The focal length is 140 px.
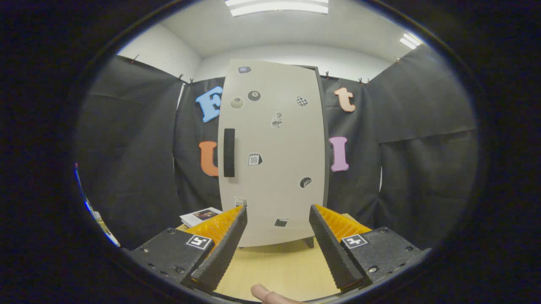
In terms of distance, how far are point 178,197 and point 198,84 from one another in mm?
1328

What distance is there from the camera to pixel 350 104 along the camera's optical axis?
3.190 ft

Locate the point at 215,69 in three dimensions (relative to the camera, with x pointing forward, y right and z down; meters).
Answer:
(1.333, -0.789, -1.293)

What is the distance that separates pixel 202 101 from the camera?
3.612ft

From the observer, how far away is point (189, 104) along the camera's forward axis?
1093 mm

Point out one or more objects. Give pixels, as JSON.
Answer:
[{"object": "wooden table", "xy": [279, 265]}, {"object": "small book", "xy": [200, 216]}, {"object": "shoe cabinet", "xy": [273, 151]}]

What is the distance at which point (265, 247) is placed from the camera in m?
0.491

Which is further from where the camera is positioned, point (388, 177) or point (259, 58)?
point (259, 58)

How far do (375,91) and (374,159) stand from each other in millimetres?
681

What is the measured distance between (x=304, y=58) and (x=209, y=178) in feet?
5.771

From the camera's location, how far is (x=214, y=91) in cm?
109.6

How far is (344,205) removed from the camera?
94.9 cm

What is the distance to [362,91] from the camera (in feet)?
3.093

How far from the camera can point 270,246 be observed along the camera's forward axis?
50.5 centimetres

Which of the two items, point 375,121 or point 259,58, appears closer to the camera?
point 375,121

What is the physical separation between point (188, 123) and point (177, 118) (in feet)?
0.507

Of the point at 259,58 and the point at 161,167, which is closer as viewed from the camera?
the point at 161,167

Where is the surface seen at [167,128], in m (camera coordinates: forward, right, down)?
(0.896, -0.946, -0.256)
